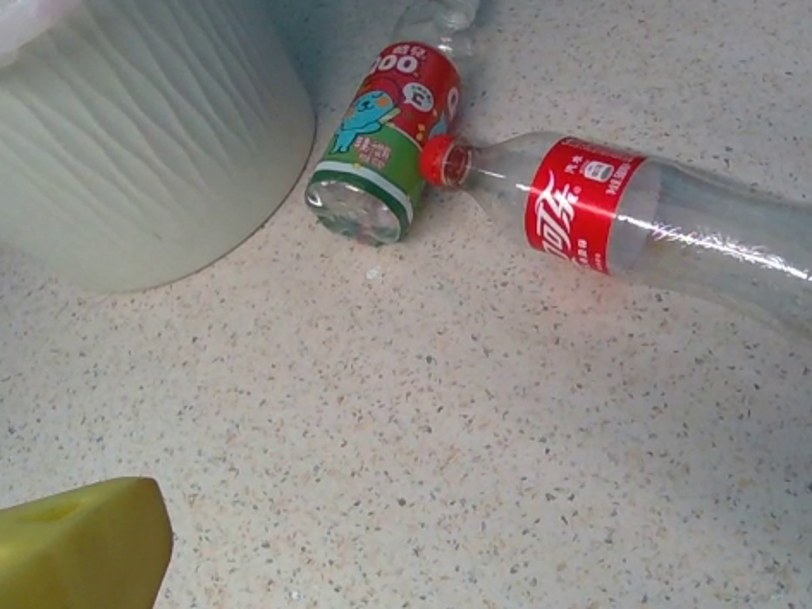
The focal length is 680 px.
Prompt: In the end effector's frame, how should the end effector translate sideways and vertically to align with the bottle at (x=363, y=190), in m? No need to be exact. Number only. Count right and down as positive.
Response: -0.07, 0.05

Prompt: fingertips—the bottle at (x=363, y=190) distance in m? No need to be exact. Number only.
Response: 0.29

